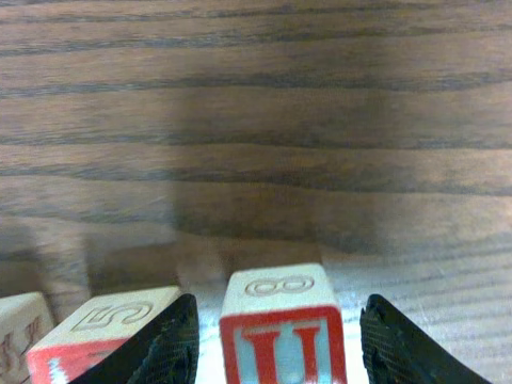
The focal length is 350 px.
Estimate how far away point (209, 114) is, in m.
0.106
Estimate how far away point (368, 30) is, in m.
0.104
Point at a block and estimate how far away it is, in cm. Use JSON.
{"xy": [281, 315], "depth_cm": 8.2}
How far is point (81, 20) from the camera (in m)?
0.102
